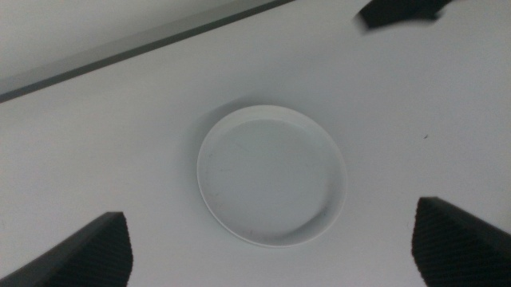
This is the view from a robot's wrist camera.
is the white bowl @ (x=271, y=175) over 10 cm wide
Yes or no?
yes

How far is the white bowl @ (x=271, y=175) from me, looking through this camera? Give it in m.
approximately 0.458 m

